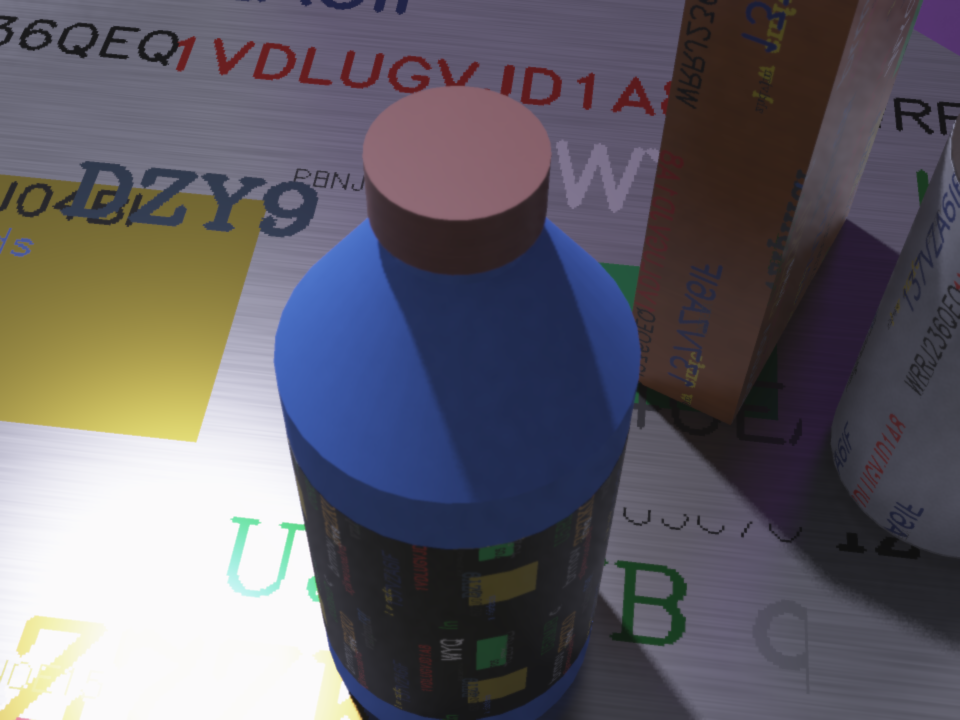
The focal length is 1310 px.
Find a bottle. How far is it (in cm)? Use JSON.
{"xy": [457, 419], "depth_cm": 22.3}
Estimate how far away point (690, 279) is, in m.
0.342
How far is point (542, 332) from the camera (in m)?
0.223
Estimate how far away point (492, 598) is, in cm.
26.0
